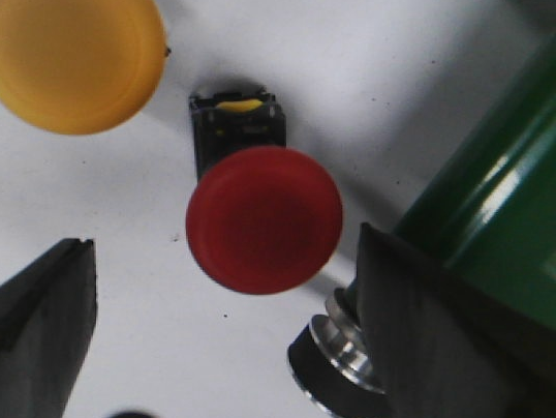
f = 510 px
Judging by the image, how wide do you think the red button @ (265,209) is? 3.8 cm
